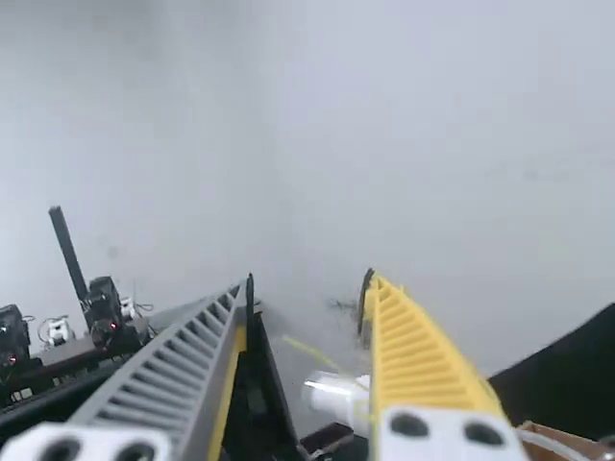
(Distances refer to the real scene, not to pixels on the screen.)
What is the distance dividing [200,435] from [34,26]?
144.3cm

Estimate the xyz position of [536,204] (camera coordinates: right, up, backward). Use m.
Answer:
(0.374, 0.033, -0.687)

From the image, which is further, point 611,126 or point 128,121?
point 128,121

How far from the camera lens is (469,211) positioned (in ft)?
2.626

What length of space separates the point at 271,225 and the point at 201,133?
34.7 centimetres

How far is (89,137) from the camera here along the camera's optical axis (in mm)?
1245

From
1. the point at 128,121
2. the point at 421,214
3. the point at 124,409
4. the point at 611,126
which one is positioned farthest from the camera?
the point at 128,121

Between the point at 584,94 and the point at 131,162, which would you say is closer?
the point at 584,94

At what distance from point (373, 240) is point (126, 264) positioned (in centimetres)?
73.5

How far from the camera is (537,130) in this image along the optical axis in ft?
2.129

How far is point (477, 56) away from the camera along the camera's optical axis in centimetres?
70.0

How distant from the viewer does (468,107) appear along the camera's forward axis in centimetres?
73.8

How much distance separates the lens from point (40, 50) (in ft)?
3.944

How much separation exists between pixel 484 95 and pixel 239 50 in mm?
838

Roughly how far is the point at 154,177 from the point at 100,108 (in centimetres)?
24.0

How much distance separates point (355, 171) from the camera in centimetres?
103.5

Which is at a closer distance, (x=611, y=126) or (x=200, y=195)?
(x=611, y=126)

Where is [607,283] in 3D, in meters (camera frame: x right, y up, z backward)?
(0.451, -0.085, -0.635)

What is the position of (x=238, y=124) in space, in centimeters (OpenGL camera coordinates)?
(-18.0, 30.8, -133.5)

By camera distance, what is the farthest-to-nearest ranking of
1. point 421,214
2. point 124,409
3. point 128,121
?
point 128,121
point 421,214
point 124,409

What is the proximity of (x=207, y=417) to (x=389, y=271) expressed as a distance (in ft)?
3.220

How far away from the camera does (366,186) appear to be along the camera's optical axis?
1015 millimetres

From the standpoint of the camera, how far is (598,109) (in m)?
0.575
